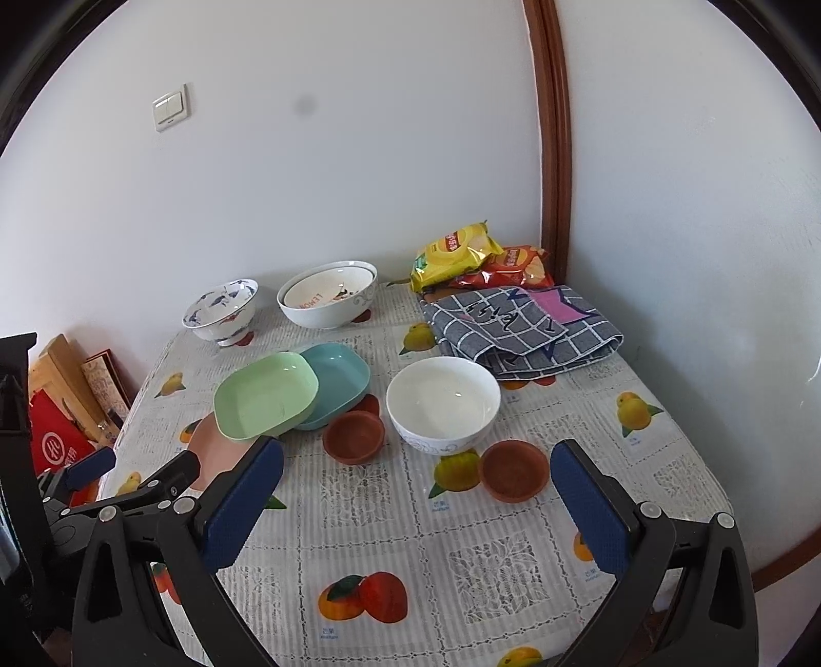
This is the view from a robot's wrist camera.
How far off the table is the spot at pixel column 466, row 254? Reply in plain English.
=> The spot at pixel column 466, row 254 is 87 millimeters above the table.
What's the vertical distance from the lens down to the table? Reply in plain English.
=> The camera is 310 millimeters above the table.
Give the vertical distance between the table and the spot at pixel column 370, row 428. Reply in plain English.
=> The spot at pixel column 370, row 428 is 20 millimeters above the table.
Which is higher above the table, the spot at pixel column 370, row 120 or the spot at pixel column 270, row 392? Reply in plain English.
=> Of the spot at pixel column 370, row 120 and the spot at pixel column 270, row 392, the spot at pixel column 370, row 120 is higher.
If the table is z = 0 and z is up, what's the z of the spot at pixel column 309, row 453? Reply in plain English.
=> The spot at pixel column 309, row 453 is 0 millimeters above the table.
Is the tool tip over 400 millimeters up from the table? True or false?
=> False
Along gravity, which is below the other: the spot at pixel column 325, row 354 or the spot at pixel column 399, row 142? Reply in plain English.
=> The one that's lower is the spot at pixel column 325, row 354.
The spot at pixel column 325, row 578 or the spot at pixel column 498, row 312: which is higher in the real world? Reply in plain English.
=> Of the spot at pixel column 325, row 578 and the spot at pixel column 498, row 312, the spot at pixel column 498, row 312 is higher.
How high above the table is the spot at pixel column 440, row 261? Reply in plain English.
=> The spot at pixel column 440, row 261 is 71 millimeters above the table.
